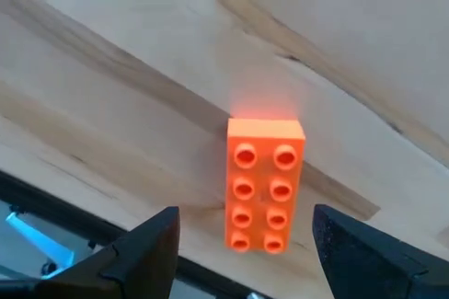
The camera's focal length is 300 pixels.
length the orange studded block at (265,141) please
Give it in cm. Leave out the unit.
6.2
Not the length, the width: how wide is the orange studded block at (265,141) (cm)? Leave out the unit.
3.1
